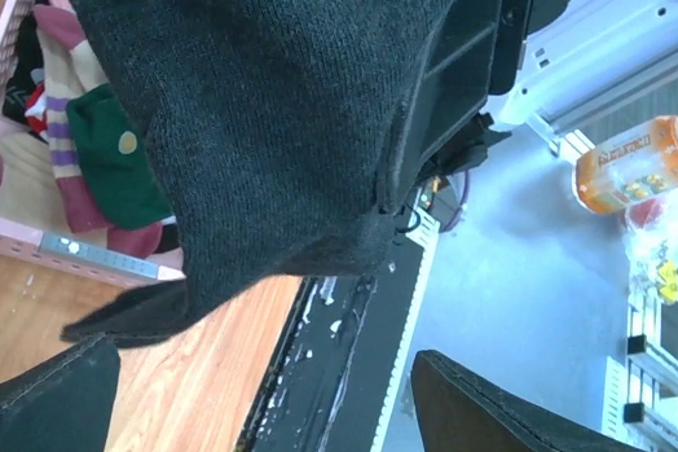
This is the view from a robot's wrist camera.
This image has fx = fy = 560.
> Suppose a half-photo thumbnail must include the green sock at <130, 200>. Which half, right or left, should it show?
left
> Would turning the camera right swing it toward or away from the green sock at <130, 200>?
away from
